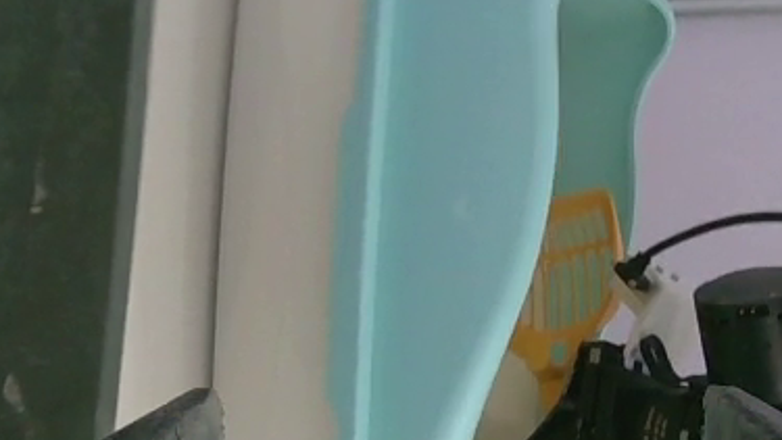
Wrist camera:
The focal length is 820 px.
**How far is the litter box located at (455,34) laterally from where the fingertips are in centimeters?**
Left 0.4 cm

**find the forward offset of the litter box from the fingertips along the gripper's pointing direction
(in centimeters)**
Approximately 21.8 cm

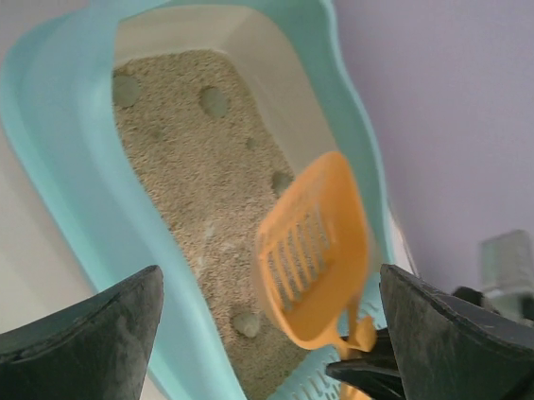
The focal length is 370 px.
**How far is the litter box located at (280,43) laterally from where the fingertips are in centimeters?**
Right 0.9 cm

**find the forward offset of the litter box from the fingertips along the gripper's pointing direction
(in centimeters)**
Approximately 35.9 cm

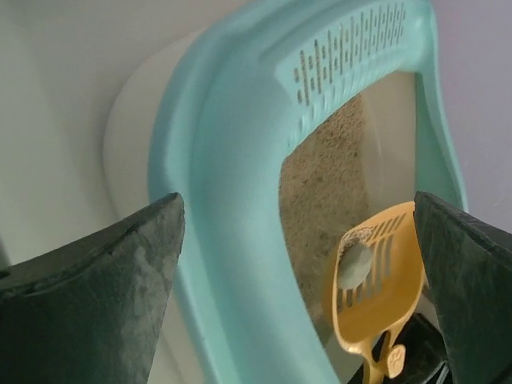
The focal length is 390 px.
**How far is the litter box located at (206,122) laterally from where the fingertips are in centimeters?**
Left 3.9 cm

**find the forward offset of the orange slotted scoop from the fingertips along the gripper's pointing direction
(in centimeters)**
Approximately 2.7 cm

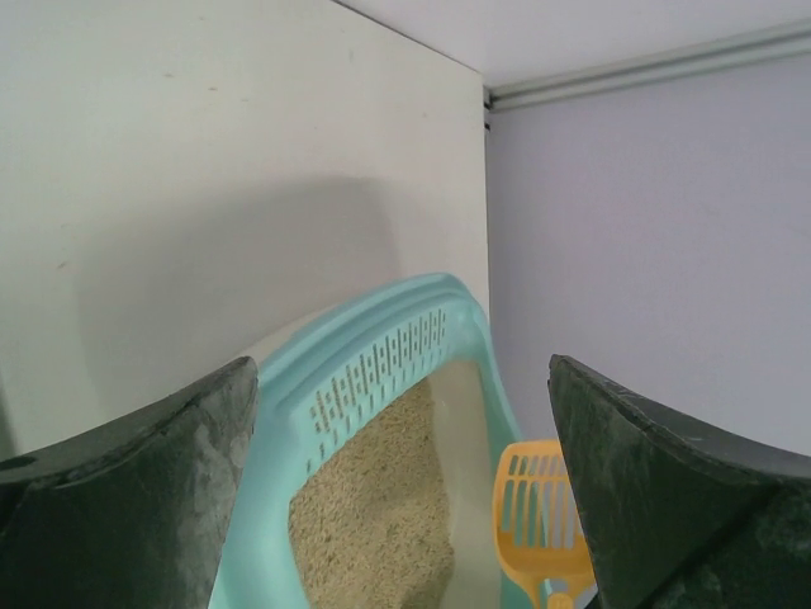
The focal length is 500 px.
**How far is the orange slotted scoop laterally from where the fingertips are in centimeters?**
Right 10.5 cm

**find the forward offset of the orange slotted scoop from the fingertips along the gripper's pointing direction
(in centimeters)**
Approximately 3.6 cm

